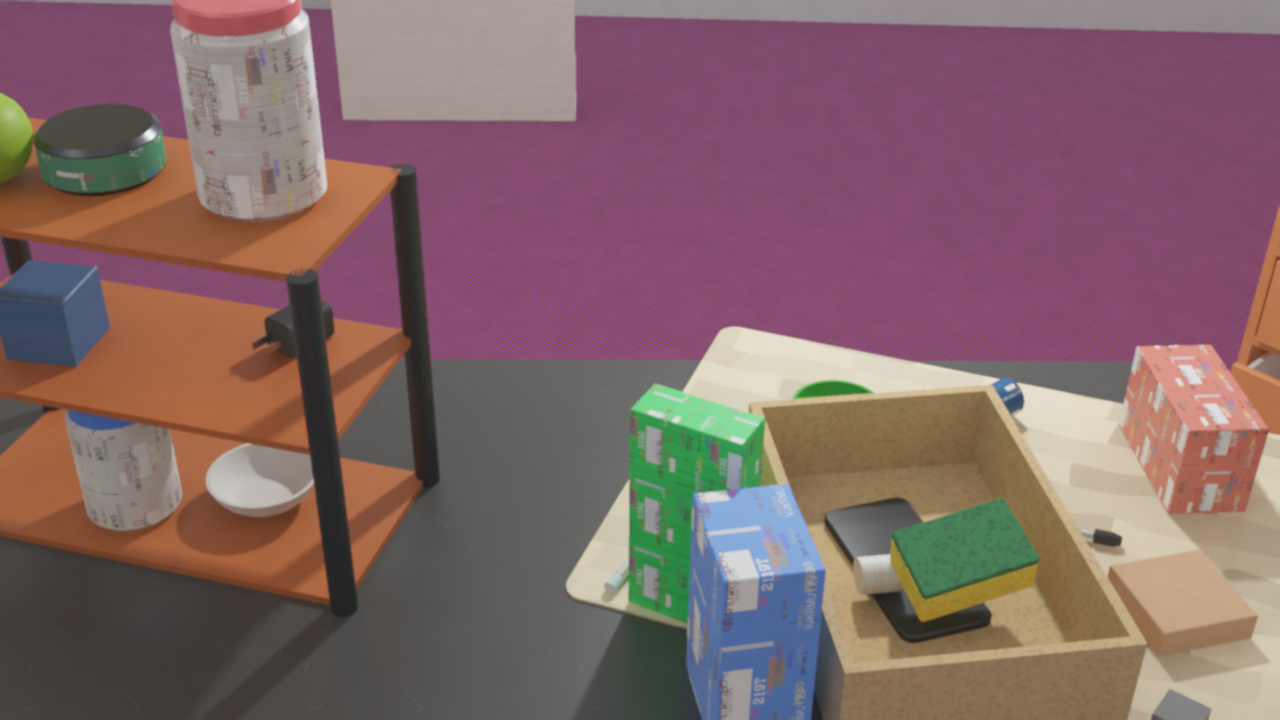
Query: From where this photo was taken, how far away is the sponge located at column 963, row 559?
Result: 1049 millimeters from the camera.
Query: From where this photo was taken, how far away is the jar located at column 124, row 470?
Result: 1129 millimeters from the camera.
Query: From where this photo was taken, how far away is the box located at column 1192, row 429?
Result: 1161 millimeters from the camera.
